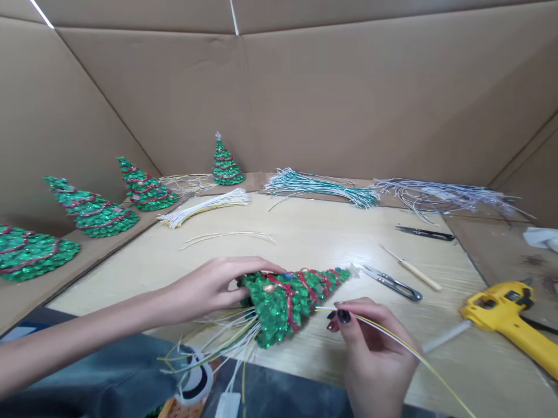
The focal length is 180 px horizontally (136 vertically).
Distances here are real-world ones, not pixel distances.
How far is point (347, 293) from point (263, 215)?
28.0 centimetres

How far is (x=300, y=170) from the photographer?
632mm

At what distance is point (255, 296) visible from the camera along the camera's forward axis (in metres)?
0.192

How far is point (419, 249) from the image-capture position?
0.331 meters

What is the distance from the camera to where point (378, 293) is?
270 millimetres

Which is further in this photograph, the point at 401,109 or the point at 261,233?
the point at 401,109

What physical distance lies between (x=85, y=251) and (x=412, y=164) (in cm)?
88.6

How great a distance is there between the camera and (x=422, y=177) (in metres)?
0.557

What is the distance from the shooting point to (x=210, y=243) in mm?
386

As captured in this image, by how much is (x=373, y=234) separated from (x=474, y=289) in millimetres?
178

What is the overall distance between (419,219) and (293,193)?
0.327 meters

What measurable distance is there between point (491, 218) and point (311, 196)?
0.420m

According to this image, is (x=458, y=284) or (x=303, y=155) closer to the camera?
(x=458, y=284)

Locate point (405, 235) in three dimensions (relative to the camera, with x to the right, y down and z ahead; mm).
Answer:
(264, 74, 365)

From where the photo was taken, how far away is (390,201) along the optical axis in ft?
1.543

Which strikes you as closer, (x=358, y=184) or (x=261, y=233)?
(x=261, y=233)

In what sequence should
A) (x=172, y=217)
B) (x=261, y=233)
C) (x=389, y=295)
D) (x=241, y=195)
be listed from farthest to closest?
(x=241, y=195) > (x=172, y=217) > (x=261, y=233) > (x=389, y=295)

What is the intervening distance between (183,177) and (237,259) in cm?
56.2

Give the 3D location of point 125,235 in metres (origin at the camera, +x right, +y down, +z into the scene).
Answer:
(-0.342, 0.078, 0.426)

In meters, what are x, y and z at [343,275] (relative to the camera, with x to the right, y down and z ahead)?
(0.099, 0.135, 0.275)

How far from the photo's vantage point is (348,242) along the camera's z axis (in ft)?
1.187

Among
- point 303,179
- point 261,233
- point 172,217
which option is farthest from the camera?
point 303,179

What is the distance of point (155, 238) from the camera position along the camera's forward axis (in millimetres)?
415
